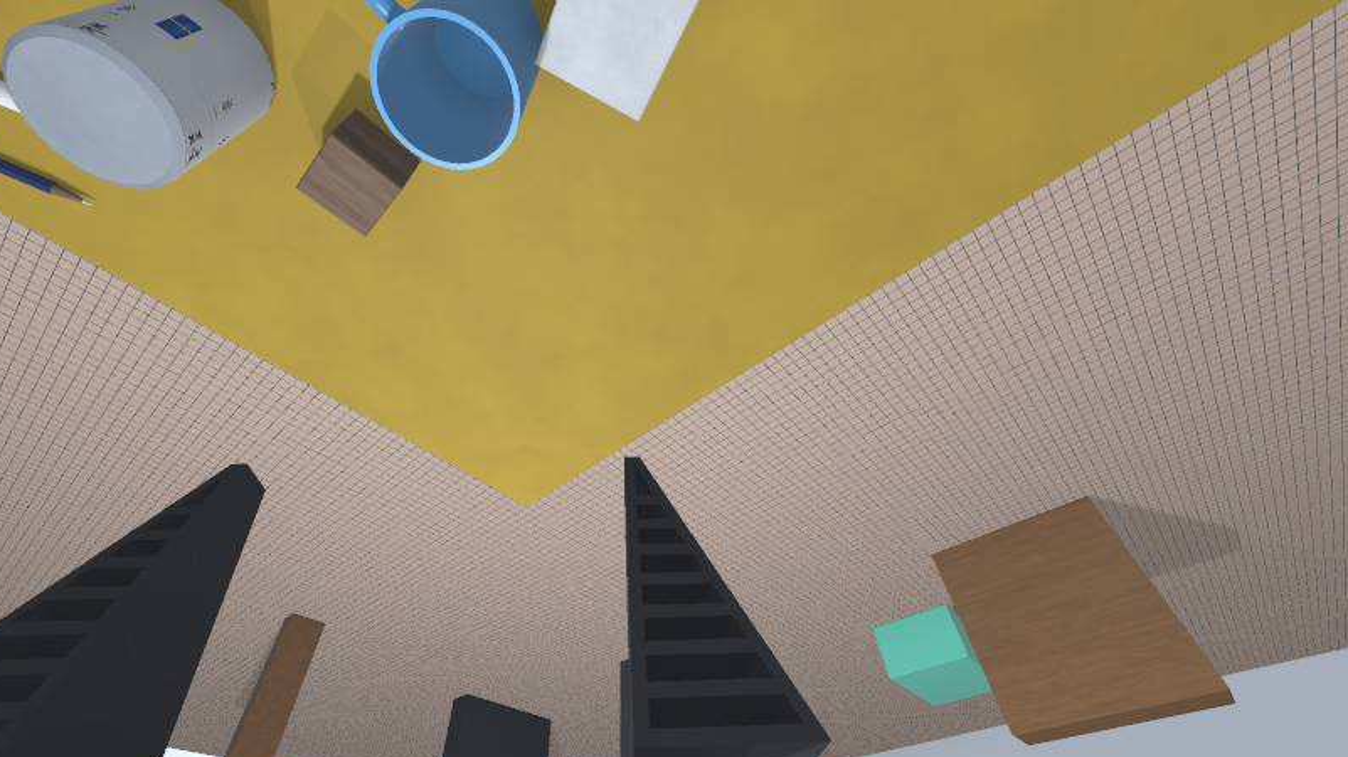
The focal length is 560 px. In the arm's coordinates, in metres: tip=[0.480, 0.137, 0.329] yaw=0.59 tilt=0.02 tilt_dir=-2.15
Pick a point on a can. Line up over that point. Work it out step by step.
Can: pixel (138, 86)
Going straight down, the gripper lands at: (555, 81)
Offset right in the picture: about -0.183 m
Offset up in the picture: about 0.025 m
Picture right, in the arm's axes = (cos(yaw), sin(yaw)) = (cos(0.59), sin(0.59)) = (0.831, 0.556)
Picture up, in the arm's axes = (-sin(yaw), cos(yaw)) = (-0.556, 0.831)
Move = offset right * picture right + offset up * picture up = -0.183 * (0.831, 0.556) + 0.025 * (-0.556, 0.831) = (-0.166, -0.081) m
Target = tip + move = (0.480, 0.137) + (-0.166, -0.081) = (0.314, 0.056) m
Distance to move = sqrt((-0.166)^2 + (-0.081)^2) = 0.185 m
Lined up already (within 0.02 m)? 0.185 >= 0.02, so no
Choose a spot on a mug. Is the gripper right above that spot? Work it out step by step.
Mug: pixel (455, 76)
Going straight down, the gripper lands at: (555, 81)
Offset right in the picture: about -0.063 m
Offset up in the picture: about 0.003 m
Picture right, in the arm's axes = (cos(yaw), sin(yaw)) = (cos(0.59), sin(0.59)) = (0.831, 0.556)
Picture up, in the arm's axes = (-sin(yaw), cos(yaw)) = (-0.556, 0.831)
Move = offset right * picture right + offset up * picture up = -0.063 * (0.831, 0.556) + 0.003 * (-0.556, 0.831) = (-0.054, -0.033) m
Target = tip + move = (0.480, 0.137) + (-0.054, -0.033) = (0.426, 0.104) m
Distance to move = sqrt((-0.054)^2 + (-0.033)^2) = 0.063 m
Lined up (within 0.02 m)? 0.063 >= 0.02, so no
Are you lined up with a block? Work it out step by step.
Block: pixel (357, 172)
Going straight down, the gripper lands at: (555, 81)
Offset right in the picture: about -0.123 m
Offset up in the picture: about -0.039 m
Picture right, in the arm's axes = (cos(yaw), sin(yaw)) = (cos(0.59), sin(0.59)) = (0.831, 0.556)
Picture up, in the arm's axes = (-sin(yaw), cos(yaw)) = (-0.556, 0.831)
Move = offset right * picture right + offset up * picture up = -0.123 * (0.831, 0.556) + (-0.039) * (-0.556, 0.831) = (-0.081, -0.101) m
Target = tip + move = (0.480, 0.137) + (-0.081, -0.101) = (0.399, 0.036) m
Distance to move = sqrt((-0.081)^2 + (-0.101)^2) = 0.129 m
Lined up (within 0.02 m)? 0.129 >= 0.02, so no
